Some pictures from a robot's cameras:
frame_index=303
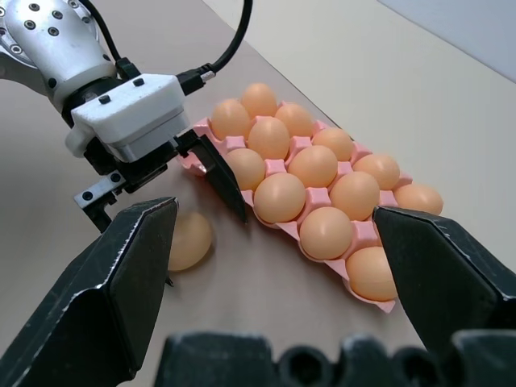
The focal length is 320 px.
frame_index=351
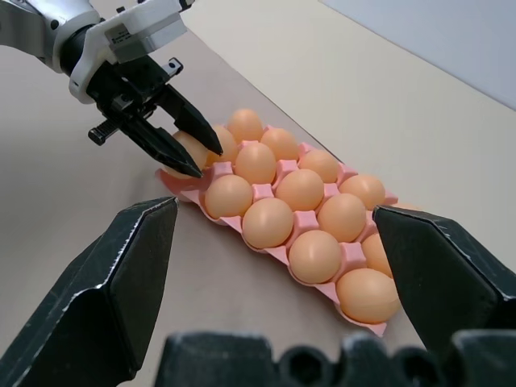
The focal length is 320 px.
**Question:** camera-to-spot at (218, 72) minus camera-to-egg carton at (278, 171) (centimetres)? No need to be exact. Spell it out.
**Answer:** eighteen centimetres

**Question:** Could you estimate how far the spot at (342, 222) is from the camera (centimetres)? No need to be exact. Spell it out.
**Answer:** twenty-six centimetres

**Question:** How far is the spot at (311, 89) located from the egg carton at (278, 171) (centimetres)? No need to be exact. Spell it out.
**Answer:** twenty-four centimetres

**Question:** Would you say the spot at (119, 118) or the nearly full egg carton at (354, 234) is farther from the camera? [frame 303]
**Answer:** the nearly full egg carton at (354, 234)

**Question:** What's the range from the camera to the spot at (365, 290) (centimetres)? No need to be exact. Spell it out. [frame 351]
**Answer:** twenty-two centimetres

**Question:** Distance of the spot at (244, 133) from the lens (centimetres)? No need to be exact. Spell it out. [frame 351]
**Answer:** thirty-three centimetres

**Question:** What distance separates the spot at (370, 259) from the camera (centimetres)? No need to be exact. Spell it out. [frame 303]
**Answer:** twenty-three centimetres

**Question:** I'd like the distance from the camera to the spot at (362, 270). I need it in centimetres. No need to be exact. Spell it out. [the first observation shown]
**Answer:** twenty-three centimetres

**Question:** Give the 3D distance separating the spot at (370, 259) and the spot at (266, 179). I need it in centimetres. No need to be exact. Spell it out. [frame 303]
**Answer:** ten centimetres

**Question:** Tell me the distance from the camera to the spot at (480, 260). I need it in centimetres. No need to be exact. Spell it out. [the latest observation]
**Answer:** six centimetres

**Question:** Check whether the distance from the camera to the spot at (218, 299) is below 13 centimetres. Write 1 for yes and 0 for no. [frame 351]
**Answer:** 0

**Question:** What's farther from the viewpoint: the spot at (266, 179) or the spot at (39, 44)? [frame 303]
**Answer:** the spot at (266, 179)

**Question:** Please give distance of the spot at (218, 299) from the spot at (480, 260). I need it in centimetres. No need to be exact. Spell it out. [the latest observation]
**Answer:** twenty-one centimetres

